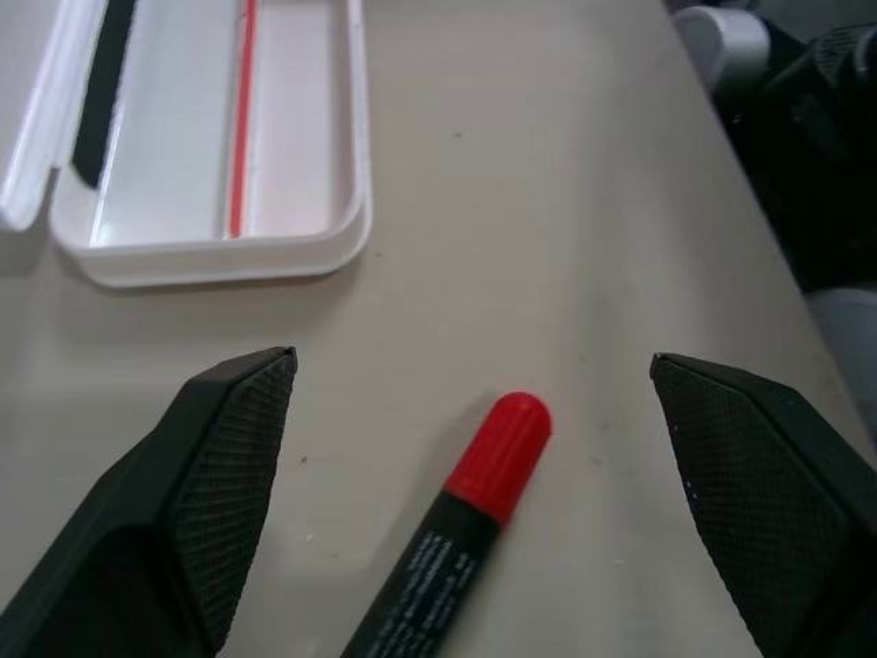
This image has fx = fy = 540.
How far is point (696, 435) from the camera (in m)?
0.086
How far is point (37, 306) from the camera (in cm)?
15.6
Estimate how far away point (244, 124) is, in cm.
18.2
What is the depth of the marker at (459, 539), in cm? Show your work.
Real size ≈ 1.6 cm
Opposite edges: (424, 518), (485, 554)
Size in pixels = √((485 − 424)² + (554 − 518)²) = 71 px
Depth = focal length × real size / size in pixels = 540 × 1.6 / 71 = 12.2 cm
